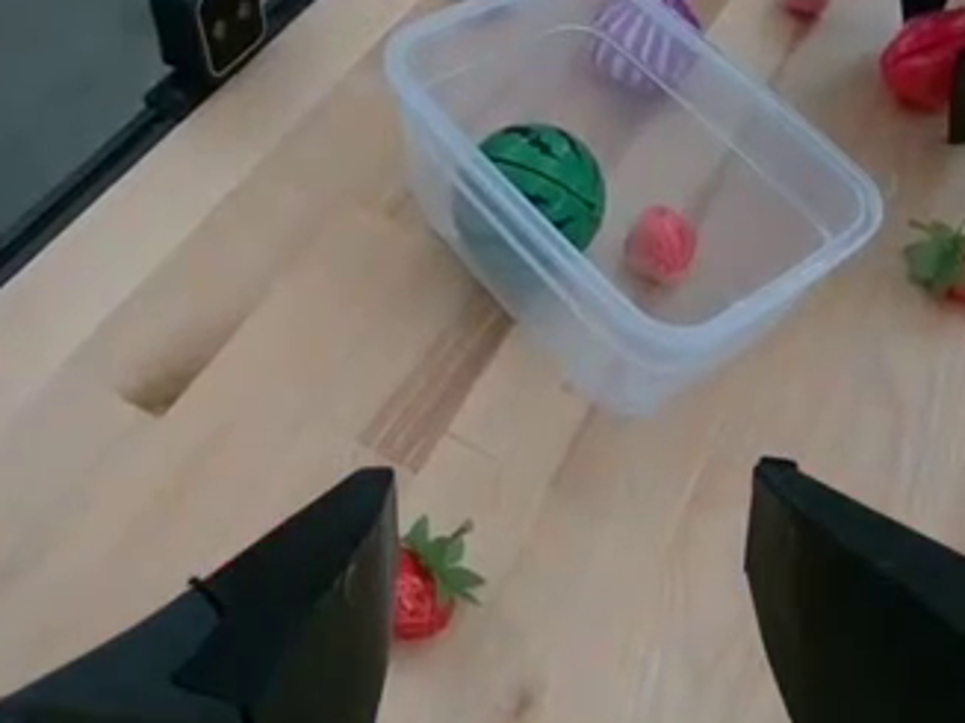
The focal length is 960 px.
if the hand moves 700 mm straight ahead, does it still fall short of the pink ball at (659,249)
No
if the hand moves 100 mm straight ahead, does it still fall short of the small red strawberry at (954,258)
Yes
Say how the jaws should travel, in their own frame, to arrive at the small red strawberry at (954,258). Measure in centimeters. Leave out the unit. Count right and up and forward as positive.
+19.7, -5.6, +30.5
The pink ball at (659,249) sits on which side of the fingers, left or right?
right
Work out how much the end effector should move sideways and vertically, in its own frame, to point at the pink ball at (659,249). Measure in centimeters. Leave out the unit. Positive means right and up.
+6.5, -4.8
